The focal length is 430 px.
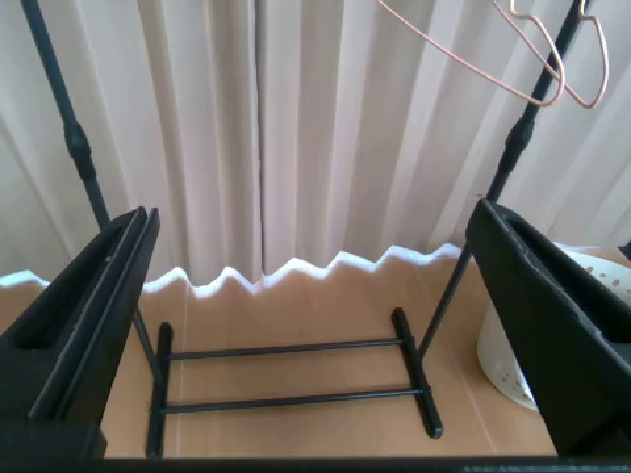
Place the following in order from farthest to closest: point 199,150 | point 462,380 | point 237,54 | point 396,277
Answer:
point 396,277
point 462,380
point 199,150
point 237,54

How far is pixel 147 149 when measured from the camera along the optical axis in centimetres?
110.4

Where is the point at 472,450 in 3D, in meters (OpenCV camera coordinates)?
(0.413, 0.564, 1.175)

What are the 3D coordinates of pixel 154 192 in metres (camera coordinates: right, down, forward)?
(-0.461, -0.127, 1.207)

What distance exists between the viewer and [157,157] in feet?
3.695

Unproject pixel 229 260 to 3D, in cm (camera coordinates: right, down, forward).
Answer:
(-29.8, 8.2, 148.0)

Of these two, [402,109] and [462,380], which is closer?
[402,109]

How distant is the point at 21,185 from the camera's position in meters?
1.158

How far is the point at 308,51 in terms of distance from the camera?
1014 millimetres

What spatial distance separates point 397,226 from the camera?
4.941 feet

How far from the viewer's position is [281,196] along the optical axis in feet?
4.214

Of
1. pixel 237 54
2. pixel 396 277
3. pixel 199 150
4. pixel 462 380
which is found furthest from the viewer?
pixel 396 277

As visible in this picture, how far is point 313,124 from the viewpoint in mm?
1145

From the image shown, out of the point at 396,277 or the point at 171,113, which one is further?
the point at 396,277

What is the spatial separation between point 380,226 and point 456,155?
1.045 feet

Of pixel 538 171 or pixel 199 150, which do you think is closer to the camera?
pixel 199 150

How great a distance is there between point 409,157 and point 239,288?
0.714 m

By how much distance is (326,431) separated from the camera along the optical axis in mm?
1189

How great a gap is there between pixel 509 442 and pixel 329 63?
43.31 inches

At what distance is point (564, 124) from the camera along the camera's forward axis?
1292 mm

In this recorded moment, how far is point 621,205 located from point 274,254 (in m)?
1.227

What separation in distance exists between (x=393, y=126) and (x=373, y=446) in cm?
85.8

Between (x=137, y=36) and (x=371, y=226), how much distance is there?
0.890 metres
